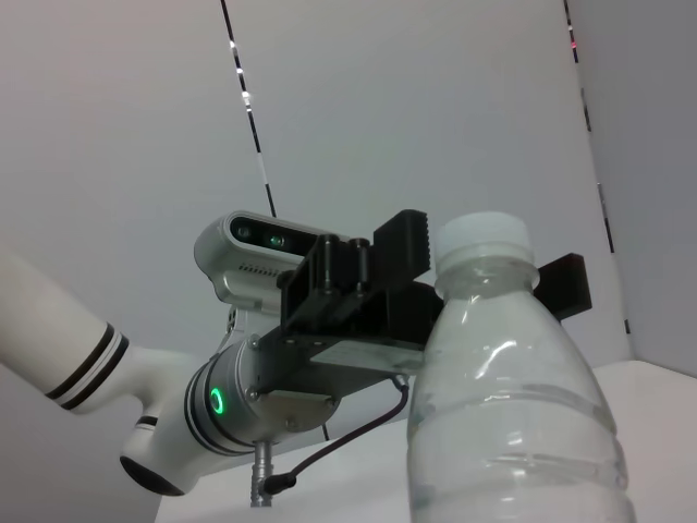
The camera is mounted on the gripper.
the surface at (15, 308) range from camera	404 millimeters
the surface at (60, 498) to the surface at (424, 45) dist	671 millimeters
the surface at (645, 209) camera depth	742 millimeters
true distance the surface at (15, 308) to the surface at (645, 209)	634 millimeters
measured distance the surface at (188, 239) to the surface at (614, 386)	516 millimeters
